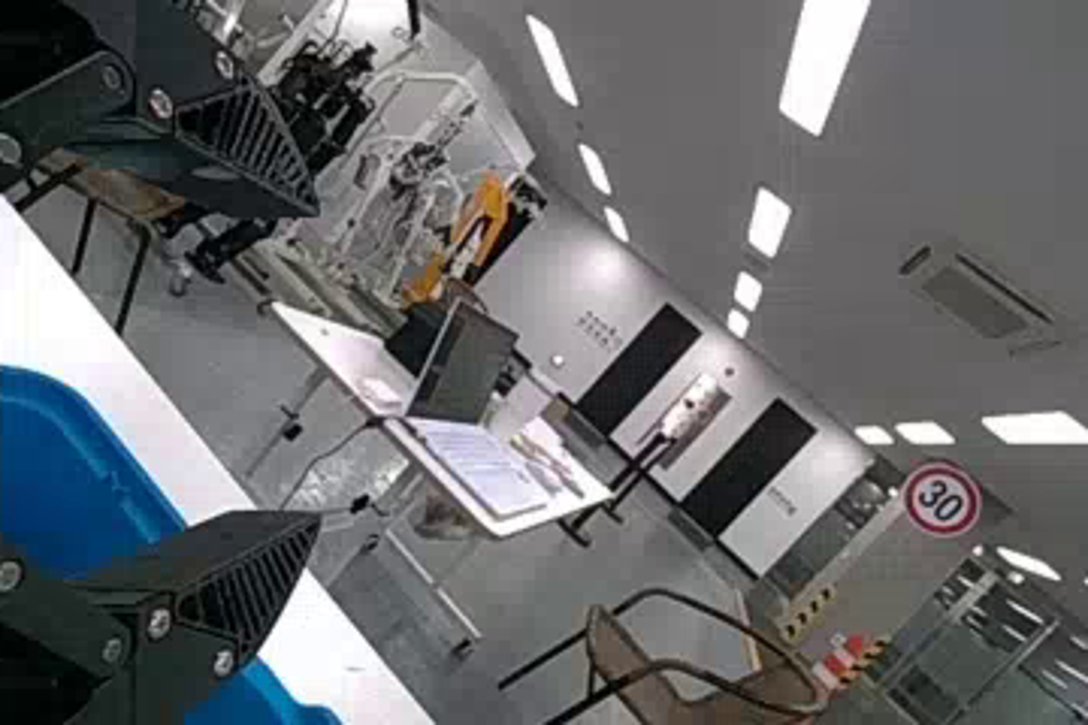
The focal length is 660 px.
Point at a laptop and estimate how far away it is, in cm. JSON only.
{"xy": [476, 342], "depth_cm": 126.2}
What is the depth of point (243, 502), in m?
0.49
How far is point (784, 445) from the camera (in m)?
9.03
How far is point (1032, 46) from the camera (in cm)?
219.3
